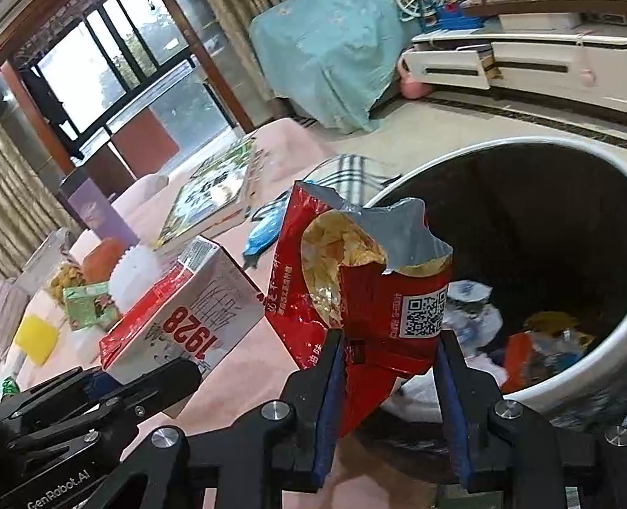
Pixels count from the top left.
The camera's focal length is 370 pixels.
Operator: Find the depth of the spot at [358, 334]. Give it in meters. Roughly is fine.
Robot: Looks like 0.1 metres.
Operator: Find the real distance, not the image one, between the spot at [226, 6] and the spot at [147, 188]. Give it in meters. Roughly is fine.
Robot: Roughly 1.3 metres in a straight line.
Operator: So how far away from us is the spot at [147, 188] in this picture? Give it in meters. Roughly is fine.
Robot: It's 2.1 metres away.
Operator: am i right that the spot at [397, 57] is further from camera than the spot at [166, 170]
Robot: No.
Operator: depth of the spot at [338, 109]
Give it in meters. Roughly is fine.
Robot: I'd estimate 1.8 metres.
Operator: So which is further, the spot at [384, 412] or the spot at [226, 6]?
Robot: The spot at [226, 6] is farther.
